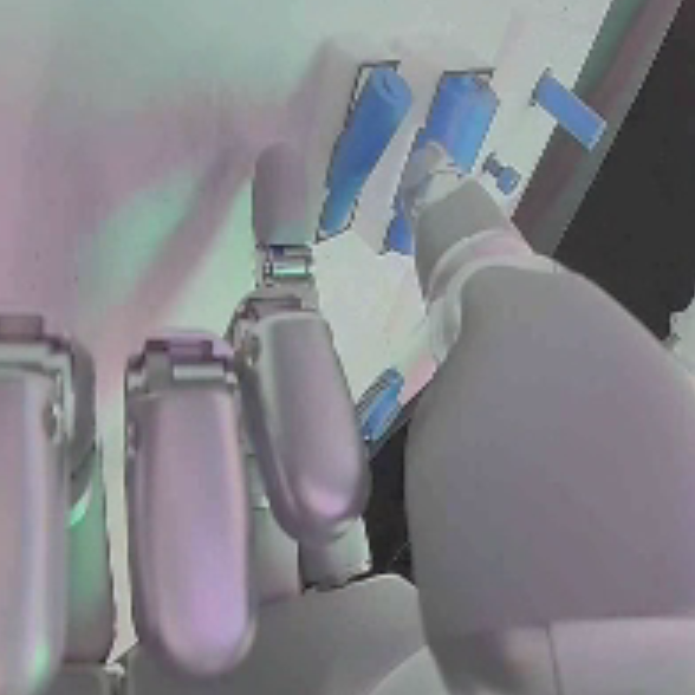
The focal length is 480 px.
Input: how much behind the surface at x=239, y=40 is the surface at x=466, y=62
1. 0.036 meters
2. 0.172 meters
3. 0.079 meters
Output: 3
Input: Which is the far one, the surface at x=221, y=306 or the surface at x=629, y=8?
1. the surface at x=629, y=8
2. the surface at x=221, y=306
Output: 1
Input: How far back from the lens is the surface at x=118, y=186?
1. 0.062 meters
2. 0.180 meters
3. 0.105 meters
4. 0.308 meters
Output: 3
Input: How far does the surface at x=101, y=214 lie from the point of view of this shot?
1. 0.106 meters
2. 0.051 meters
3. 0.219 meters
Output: 1
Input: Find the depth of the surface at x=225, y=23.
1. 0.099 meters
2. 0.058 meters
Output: 1
